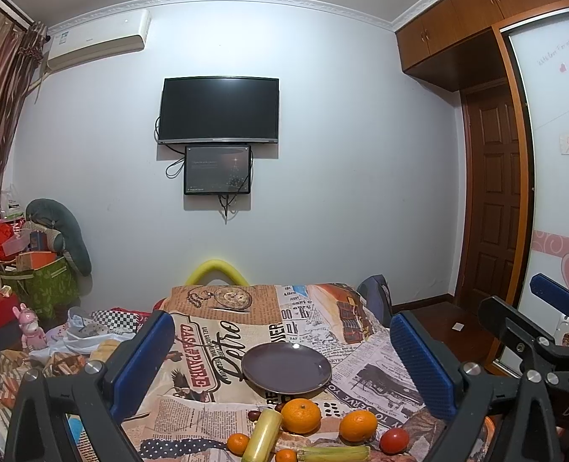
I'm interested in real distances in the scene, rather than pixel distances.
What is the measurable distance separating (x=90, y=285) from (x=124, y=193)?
68.2 centimetres

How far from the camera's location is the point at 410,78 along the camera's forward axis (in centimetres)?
171.0

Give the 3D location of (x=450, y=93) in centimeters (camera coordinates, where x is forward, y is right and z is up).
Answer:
(182.7, 156.3, 131.3)

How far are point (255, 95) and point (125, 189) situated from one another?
0.98 metres

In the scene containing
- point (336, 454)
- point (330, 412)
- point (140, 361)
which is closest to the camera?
point (140, 361)

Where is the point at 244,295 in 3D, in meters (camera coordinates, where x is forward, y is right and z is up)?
(0.865, -0.137, -0.220)

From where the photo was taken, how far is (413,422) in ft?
1.08

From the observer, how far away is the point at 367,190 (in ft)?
5.70

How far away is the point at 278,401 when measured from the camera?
0.41m

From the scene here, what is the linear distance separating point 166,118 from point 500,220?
246.8 centimetres

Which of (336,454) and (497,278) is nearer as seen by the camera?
(336,454)

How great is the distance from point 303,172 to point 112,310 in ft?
4.34

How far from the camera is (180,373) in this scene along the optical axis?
448mm

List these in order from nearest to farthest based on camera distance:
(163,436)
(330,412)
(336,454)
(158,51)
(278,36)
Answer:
(336,454), (163,436), (330,412), (158,51), (278,36)

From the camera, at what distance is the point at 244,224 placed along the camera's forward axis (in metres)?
1.58

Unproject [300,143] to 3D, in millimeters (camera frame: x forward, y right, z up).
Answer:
(1589, 100, 561)

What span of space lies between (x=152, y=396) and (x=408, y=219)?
1.97m

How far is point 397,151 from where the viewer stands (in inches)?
69.23

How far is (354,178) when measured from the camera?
170.5 cm

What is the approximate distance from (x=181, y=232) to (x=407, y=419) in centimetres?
147.2

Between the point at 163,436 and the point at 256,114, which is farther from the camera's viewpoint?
the point at 256,114

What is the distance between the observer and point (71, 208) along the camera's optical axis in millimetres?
1275

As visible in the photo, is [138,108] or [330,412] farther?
[138,108]
